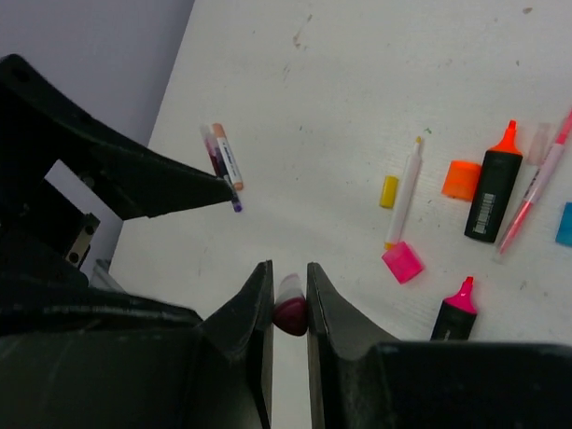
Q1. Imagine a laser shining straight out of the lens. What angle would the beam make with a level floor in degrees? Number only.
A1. 49

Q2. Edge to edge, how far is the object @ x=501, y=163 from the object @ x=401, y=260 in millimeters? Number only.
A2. 46

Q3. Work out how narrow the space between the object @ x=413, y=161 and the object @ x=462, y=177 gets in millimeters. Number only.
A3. 29

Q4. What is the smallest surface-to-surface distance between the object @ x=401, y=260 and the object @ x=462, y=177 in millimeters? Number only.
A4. 55

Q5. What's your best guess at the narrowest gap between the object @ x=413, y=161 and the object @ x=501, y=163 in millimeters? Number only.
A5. 57

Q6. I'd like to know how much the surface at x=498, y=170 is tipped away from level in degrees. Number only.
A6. 6

